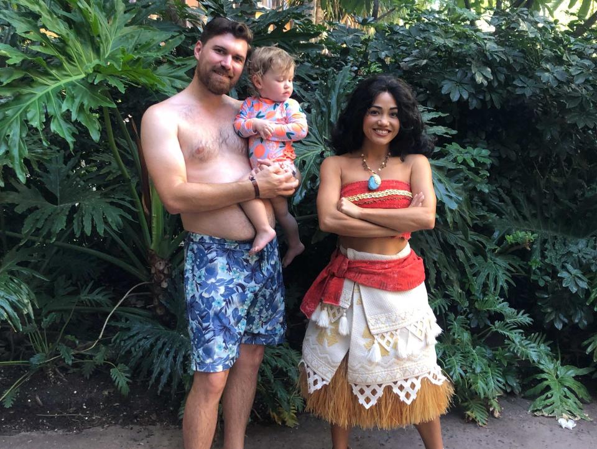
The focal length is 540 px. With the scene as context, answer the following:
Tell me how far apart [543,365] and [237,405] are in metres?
2.14

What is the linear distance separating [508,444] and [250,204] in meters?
2.13

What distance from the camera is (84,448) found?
306 centimetres

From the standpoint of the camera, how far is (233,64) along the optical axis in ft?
7.63

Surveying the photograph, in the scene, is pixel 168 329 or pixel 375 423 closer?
pixel 375 423

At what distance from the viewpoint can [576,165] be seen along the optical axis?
433 cm

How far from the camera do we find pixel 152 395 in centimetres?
348

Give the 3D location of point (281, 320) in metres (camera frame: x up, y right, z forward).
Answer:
(-0.47, -0.08, 2.67)

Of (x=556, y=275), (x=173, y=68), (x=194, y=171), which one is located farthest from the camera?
(x=556, y=275)

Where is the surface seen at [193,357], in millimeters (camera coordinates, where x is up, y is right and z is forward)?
(-591, -469, 2424)

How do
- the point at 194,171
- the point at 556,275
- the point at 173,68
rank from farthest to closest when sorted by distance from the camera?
1. the point at 556,275
2. the point at 173,68
3. the point at 194,171

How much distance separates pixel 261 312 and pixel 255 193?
23.8 inches

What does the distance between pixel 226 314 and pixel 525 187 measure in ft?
9.56

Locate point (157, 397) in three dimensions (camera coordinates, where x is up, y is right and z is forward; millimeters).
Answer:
(-1105, -903, 3473)

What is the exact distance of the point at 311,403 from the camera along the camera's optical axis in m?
2.67

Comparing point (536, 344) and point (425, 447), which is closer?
point (425, 447)

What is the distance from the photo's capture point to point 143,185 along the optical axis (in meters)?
3.45

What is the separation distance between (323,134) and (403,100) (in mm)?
840

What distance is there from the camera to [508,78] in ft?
13.1

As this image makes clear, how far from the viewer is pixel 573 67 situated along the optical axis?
3.77m

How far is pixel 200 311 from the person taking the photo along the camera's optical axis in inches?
94.0

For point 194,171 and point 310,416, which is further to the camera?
point 310,416

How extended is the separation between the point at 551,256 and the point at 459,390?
1232mm
